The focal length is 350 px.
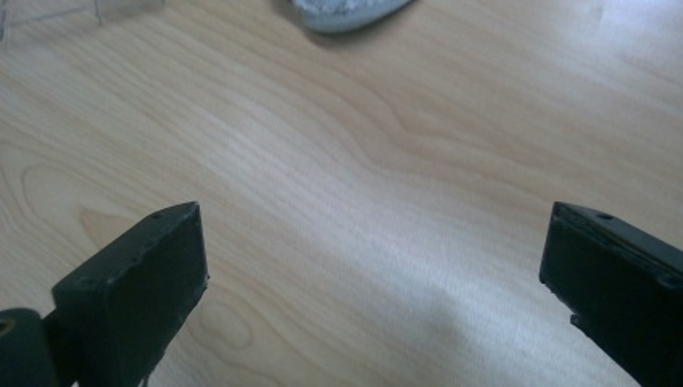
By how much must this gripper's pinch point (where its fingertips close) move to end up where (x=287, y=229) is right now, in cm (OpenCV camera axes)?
(-3.2, 1.0, 4.2)

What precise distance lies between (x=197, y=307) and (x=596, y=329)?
133mm

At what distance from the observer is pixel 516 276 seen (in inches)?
5.66

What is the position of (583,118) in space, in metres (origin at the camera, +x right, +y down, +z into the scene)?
(0.122, -0.037, 0.175)

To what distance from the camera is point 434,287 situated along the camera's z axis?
0.468 feet

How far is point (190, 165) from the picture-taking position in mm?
170

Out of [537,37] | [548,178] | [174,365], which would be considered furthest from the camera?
[537,37]

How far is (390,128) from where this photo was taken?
0.575ft

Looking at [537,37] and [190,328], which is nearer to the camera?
[190,328]

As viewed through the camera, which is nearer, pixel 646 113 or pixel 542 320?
pixel 542 320

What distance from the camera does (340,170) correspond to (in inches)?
6.55

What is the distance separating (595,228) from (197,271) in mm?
88

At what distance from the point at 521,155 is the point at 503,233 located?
4.2 cm

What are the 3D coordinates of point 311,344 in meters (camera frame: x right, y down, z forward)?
(-0.011, 0.059, 0.135)

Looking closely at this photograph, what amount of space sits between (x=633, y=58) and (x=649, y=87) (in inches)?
0.80

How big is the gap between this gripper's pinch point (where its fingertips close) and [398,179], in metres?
0.056

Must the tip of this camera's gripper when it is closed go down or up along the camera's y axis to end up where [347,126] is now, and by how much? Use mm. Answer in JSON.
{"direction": "up", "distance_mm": 40}

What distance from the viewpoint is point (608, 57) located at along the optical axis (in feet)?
0.627

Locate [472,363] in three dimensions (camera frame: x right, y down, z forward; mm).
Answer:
(50, 64, 131)

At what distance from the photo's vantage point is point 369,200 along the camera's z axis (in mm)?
159

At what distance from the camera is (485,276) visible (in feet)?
0.472

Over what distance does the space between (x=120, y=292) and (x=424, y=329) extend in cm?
11.1

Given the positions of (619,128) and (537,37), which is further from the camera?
(537,37)

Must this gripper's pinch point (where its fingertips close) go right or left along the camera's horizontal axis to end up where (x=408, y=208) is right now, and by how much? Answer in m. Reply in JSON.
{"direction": "right", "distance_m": 0.021}

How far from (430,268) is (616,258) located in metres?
0.083

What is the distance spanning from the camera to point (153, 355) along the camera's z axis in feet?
0.219

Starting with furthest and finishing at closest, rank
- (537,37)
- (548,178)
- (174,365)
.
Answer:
(537,37) > (548,178) > (174,365)
